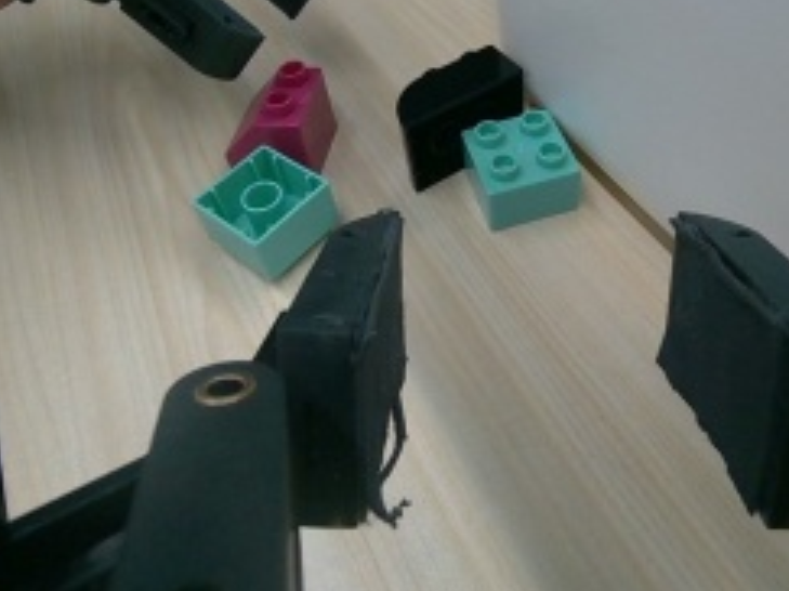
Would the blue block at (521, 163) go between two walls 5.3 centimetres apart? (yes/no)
Yes.
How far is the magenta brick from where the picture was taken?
The camera's distance to the magenta brick comes out to 23.4 centimetres.
